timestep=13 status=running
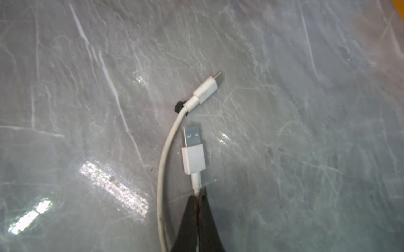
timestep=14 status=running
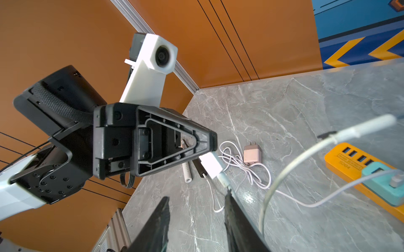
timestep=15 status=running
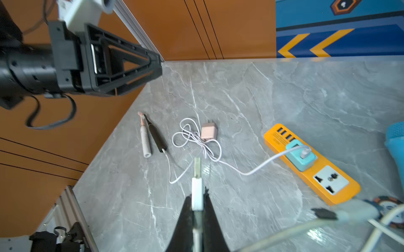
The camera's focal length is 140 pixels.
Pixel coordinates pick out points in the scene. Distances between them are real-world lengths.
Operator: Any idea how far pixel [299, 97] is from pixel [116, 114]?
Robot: 75.9cm
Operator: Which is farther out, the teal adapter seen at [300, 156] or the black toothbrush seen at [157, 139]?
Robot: the black toothbrush
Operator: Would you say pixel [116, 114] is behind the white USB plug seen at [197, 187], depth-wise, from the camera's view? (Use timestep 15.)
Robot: yes
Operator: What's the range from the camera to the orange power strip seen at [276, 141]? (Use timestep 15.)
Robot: 30.4cm
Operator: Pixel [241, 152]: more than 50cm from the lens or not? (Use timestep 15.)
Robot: no
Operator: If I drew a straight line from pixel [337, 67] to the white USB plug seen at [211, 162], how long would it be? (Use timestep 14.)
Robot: 49.6cm
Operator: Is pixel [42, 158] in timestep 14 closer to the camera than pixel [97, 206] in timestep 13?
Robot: no
